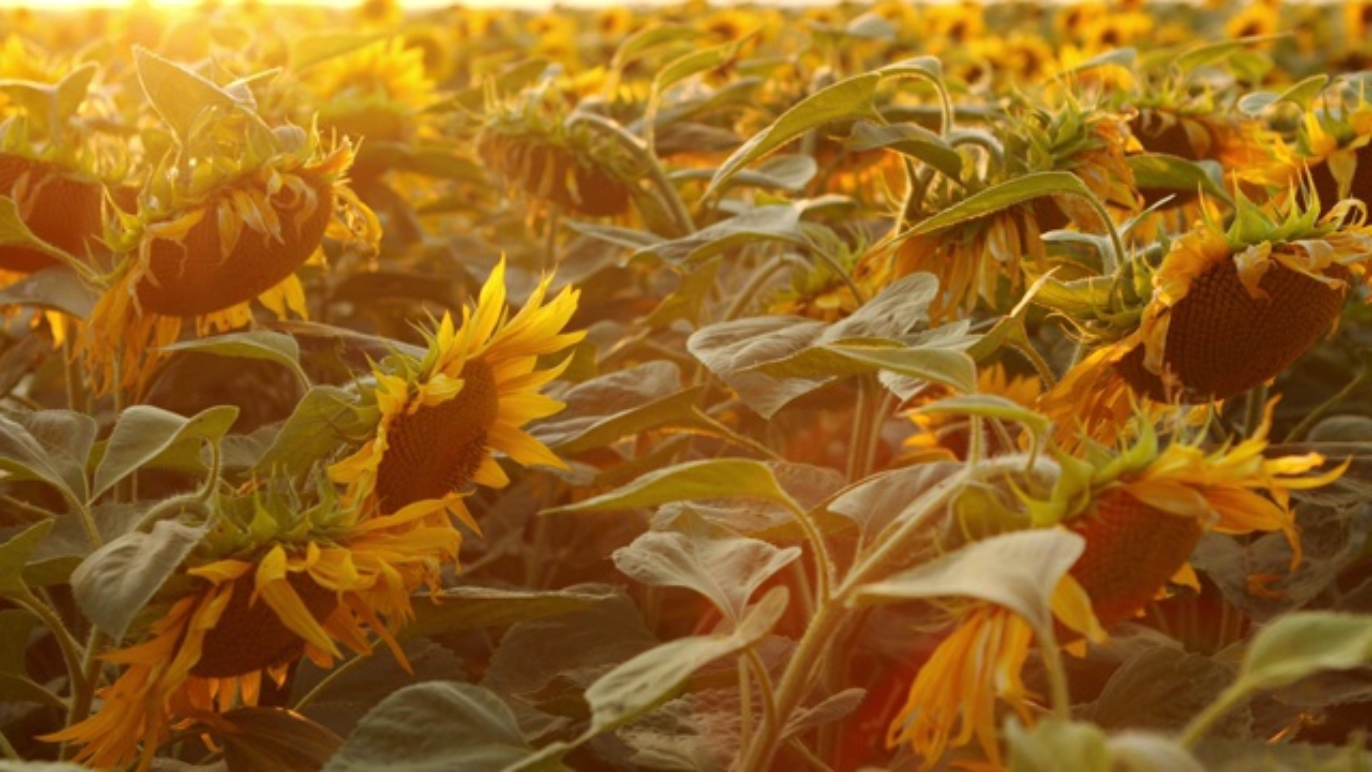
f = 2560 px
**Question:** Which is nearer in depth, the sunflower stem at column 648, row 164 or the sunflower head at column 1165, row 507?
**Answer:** the sunflower head

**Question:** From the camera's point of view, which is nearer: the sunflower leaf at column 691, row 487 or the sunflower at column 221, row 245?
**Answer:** the sunflower leaf

